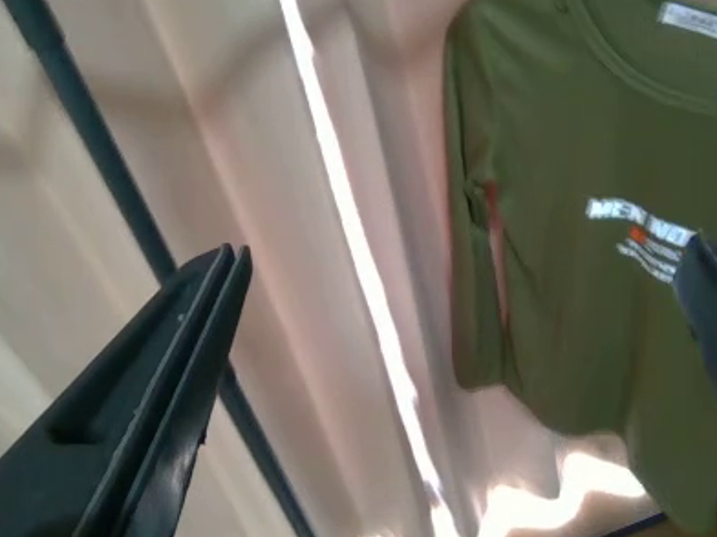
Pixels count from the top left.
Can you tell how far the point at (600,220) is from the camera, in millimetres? 562 mm.
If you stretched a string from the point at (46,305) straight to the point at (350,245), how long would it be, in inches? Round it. 13 in.
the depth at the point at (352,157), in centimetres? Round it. 62 cm.
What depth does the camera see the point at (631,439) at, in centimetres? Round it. 74 cm.
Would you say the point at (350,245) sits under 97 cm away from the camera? Yes.
